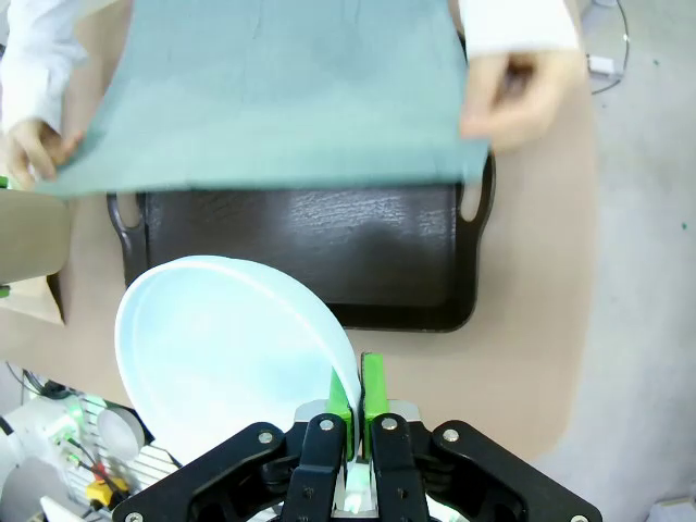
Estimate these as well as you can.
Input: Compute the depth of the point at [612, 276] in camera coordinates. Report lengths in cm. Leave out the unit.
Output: 112.5
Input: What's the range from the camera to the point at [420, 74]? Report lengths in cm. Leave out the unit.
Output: 32.0
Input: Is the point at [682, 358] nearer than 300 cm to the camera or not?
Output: Yes
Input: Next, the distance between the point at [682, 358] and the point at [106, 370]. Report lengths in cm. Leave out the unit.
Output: 174.1
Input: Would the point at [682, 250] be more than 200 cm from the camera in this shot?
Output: No
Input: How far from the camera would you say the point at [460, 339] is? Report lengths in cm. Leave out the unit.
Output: 37.8
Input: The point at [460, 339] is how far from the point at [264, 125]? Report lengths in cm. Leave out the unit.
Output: 27.8
